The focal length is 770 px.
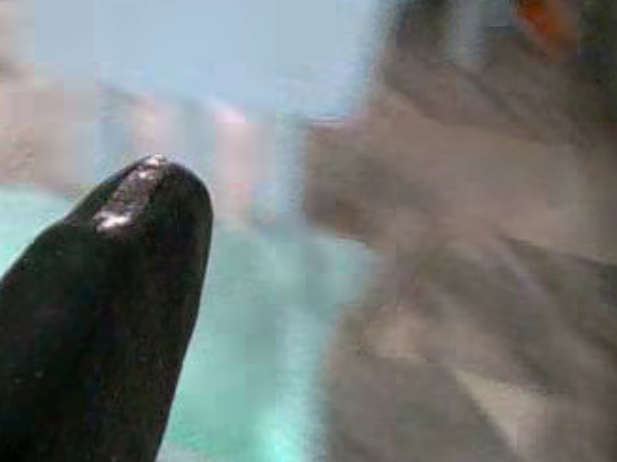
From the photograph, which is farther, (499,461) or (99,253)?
(499,461)

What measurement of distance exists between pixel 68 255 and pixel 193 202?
0.026 meters

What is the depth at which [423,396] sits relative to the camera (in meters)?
1.033

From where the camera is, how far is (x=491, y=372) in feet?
3.489

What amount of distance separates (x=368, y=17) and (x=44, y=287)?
61.6 centimetres

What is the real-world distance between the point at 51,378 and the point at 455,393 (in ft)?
3.340

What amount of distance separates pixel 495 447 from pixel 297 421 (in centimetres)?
45.9

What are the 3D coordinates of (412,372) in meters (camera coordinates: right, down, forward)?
(0.143, 0.191, 1.062)

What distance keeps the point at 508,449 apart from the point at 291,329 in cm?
46.1

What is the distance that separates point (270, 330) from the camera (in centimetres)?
64.8

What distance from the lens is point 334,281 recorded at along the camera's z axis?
0.696 m

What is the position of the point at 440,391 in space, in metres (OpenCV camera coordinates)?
(0.178, 0.213, 1.041)

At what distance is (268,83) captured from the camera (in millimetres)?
703

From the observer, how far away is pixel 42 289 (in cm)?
7.2

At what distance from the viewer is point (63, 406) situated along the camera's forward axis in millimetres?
66

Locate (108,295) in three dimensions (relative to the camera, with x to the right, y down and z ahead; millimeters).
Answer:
(-18, 6, 74)

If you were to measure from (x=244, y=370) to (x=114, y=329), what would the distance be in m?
0.558

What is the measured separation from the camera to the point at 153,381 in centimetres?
8.8

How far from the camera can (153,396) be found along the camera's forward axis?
0.088 meters
